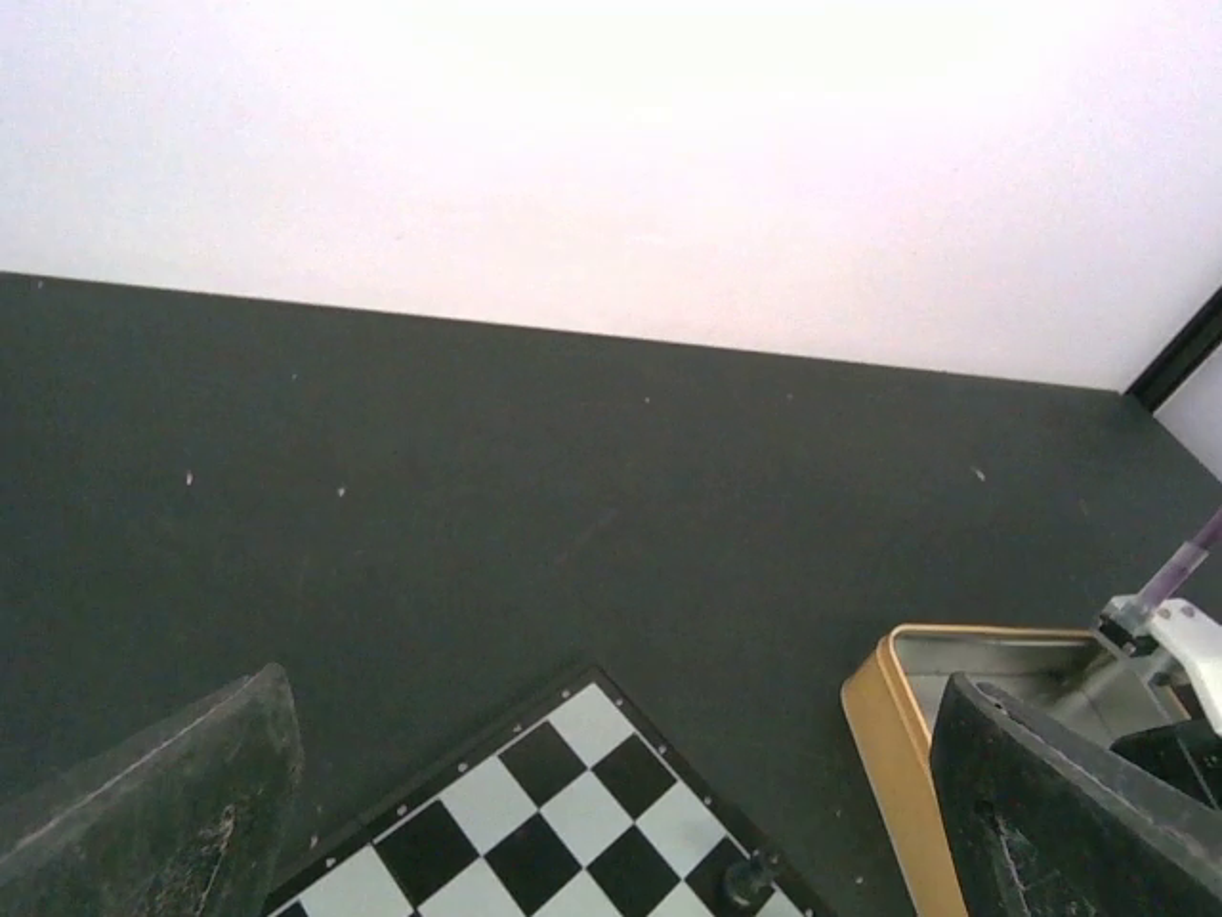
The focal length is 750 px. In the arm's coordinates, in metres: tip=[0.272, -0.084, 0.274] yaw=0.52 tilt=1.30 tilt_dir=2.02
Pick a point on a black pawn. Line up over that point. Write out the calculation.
Black pawn: pixel (749, 879)
Going straight down, the gripper lands: below the picture
Gap right in the picture ~ 0.126 m
Gap up in the picture ~ 0.077 m
Picture right, in the arm's axes = (cos(yaw), sin(yaw)) = (cos(0.52), sin(0.52)) = (0.868, 0.497)
Picture up, in the arm's axes = (-sin(yaw), cos(yaw)) = (-0.497, 0.868)
Move = gap right * picture right + gap up * picture up = 0.126 * (0.868, 0.497) + 0.077 * (-0.497, 0.868) = (0.071, 0.129) m
New position = tip + move = (0.272, -0.084) + (0.071, 0.129) = (0.343, 0.045) m
Length of the move = sqrt(0.071**2 + 0.129**2) = 0.147 m
Lined up to begin with (within 0.02 m)? 0.147 >= 0.02, so no
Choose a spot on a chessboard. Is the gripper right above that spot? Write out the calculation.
Chessboard: pixel (569, 812)
Going straight down, the gripper lands: below the picture
Gap right in the picture ~ 0.042 m
Gap up in the picture ~ 0.098 m
Picture right, in the arm's axes = (cos(yaw), sin(yaw)) = (cos(0.52), sin(0.52)) = (0.868, 0.497)
Picture up, in the arm's axes = (-sin(yaw), cos(yaw)) = (-0.497, 0.868)
Move = gap right * picture right + gap up * picture up = 0.042 * (0.868, 0.497) + 0.098 * (-0.497, 0.868) = (-0.012, 0.106) m
New position = tip + move = (0.272, -0.084) + (-0.012, 0.106) = (0.260, 0.022) m
Length of the move = sqrt((-0.012)**2 + 0.106**2) = 0.107 m
Lined up (within 0.02 m)? 0.107 >= 0.02, so no
